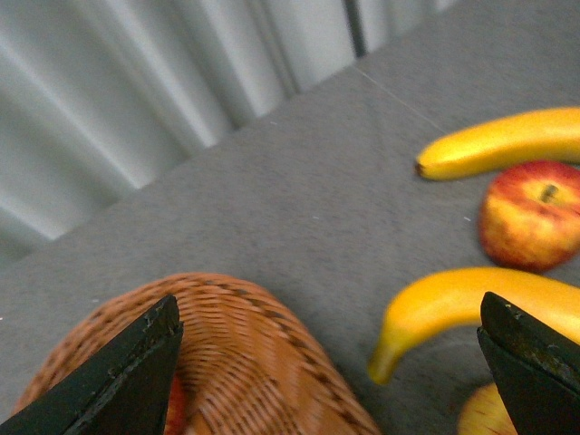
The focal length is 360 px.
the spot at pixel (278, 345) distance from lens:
226 mm
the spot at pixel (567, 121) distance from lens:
276 mm
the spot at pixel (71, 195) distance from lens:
482 mm
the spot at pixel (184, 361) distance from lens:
290 mm
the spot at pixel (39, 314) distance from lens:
400 mm
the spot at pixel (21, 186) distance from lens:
430 mm
